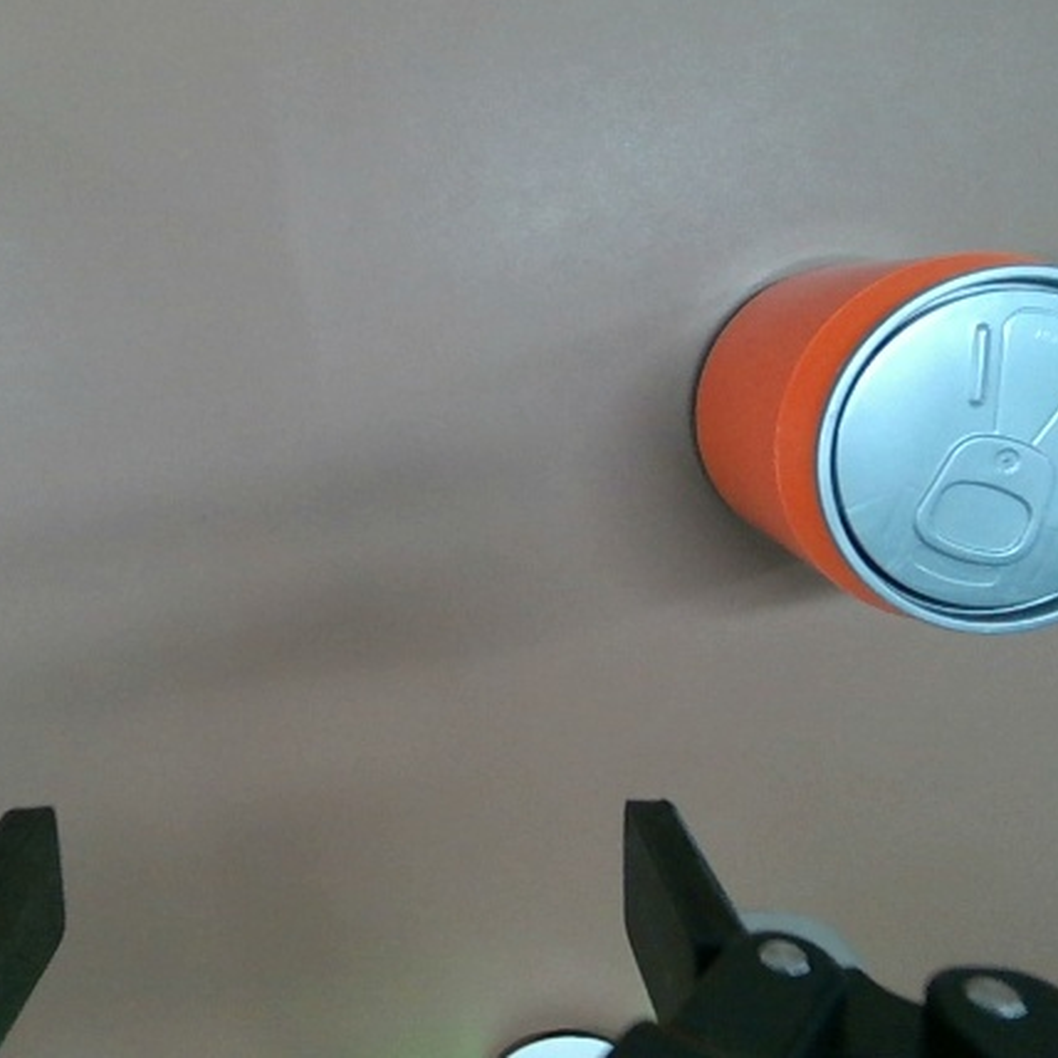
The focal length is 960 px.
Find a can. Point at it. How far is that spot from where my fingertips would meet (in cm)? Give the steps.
Where the fingertips would meet: at (343, 816), depth: about 16.4 cm
Can: at (952, 428), depth: about 42.2 cm
Forward = object depth - fingertip depth = 42.2 - 16.4 = 25.8 cm
Right of the fingertips: about 25.3 cm
Down from the fingertips: about -7.7 cm
Distance = sqrt(forward^2 + right^2 + down^2) = sqrt(25.8^2 + 25.3^2 + (-7.7)^2) = 36.9 cm
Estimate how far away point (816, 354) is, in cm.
44.8
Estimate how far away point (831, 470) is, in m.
0.43
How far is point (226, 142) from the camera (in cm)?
61.8
